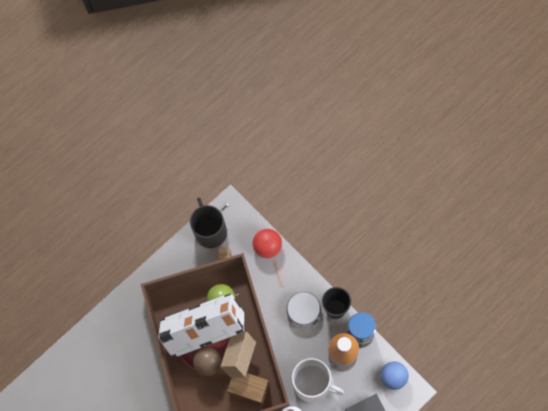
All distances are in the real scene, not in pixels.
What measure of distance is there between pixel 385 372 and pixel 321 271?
0.956 metres

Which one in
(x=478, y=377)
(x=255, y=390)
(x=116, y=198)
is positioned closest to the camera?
(x=255, y=390)

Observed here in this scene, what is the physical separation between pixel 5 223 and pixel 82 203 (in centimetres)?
26.4

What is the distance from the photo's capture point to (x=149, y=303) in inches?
99.27

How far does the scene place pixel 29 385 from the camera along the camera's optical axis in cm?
252.5

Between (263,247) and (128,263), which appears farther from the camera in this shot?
(128,263)

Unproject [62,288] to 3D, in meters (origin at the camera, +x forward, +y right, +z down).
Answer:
(3.394, -0.688, 0.272)

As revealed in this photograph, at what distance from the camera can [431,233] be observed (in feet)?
11.144

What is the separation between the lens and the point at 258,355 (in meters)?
2.520

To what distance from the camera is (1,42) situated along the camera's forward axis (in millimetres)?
3664

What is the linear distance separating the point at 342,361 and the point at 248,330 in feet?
0.919

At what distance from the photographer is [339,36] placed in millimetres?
3616

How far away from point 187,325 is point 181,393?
0.648 feet

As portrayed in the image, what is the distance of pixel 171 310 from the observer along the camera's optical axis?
100.85 inches

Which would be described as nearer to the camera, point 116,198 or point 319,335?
point 319,335

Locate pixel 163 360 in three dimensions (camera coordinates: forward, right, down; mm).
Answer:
(2454, -262, 364)

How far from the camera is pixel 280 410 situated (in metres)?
2.474

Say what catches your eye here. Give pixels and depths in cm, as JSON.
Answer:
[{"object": "jar", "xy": [361, 329], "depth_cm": 240.3}, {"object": "box", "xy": [238, 354], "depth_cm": 240.4}]
